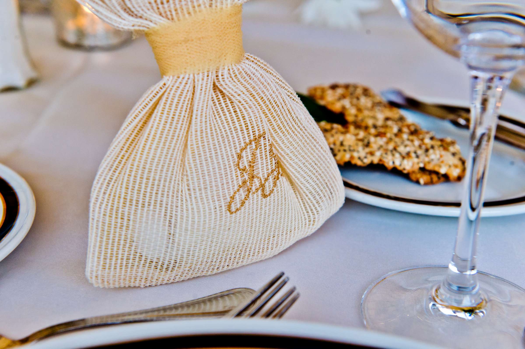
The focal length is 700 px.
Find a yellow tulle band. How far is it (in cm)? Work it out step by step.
Position in the image: (199, 41)
Opposite edges: (155, 54), (241, 31)
Apparent size = √((241 - 155)² + (54 - 31)²) = 89 px
Actual size ≈ 3.7 cm
Distance = focal length · actual size / apparent size = 700 · 3.7 / 89 = 29.1 cm
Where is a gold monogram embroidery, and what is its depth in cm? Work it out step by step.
Position in the image: (253, 175)
Opposite edges: (238, 211), (264, 132)
Apparent size = √((264 - 238)² + (211 - 132)²) = 83 px
Actual size ≈ 3.7 cm
Distance = focal length · actual size / apparent size = 700 · 3.7 / 83 = 31.2 cm
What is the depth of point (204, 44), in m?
0.293
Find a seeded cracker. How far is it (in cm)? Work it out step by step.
Position in the image: (385, 136)
Opposite edges: (308, 93), (462, 176)
Apparent size = √((462 - 308)² + (176 - 93)²) = 175 px
Actual size ≈ 9.8 cm
Distance = focal length · actual size / apparent size = 700 · 9.8 / 175 = 39.2 cm
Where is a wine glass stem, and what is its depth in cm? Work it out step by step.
Position in the image: (473, 190)
Opposite edges: (457, 305), (490, 74)
Apparent size = √((490 - 457)² + (305 - 74)²) = 233 px
Actual size ≈ 9.5 cm
Distance = focal length · actual size / apparent size = 700 · 9.5 / 233 = 28.5 cm
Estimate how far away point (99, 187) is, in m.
0.300
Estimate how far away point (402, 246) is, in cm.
33.8
